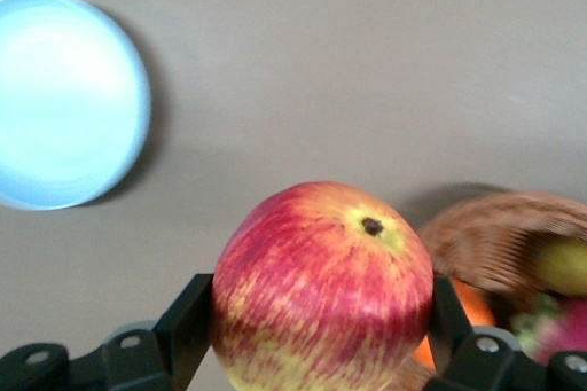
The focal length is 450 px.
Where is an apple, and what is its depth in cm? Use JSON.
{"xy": [321, 290], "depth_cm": 12.1}
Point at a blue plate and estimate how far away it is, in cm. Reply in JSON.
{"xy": [64, 85], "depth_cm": 41.4}
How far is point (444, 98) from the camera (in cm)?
41.2
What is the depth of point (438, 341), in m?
0.136
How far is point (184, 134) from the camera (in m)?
0.421
